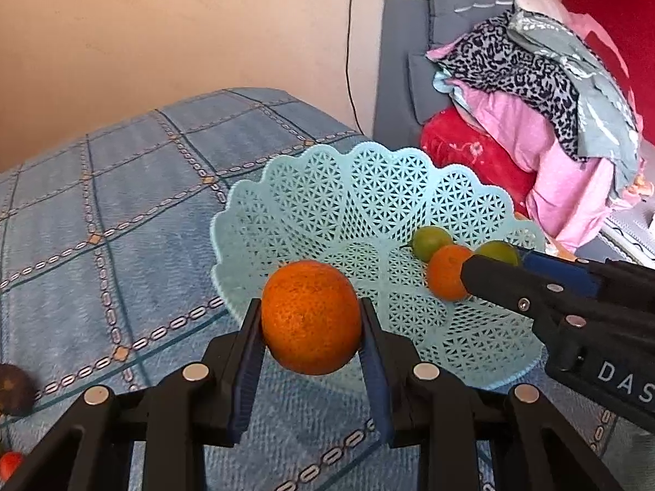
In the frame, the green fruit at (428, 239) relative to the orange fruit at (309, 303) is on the right.
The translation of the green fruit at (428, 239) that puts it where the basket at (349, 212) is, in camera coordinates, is 0.05 metres left, 0.02 metres up and 0.04 metres forward.
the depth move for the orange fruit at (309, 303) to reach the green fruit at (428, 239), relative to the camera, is farther
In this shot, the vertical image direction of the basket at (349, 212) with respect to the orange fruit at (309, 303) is up.
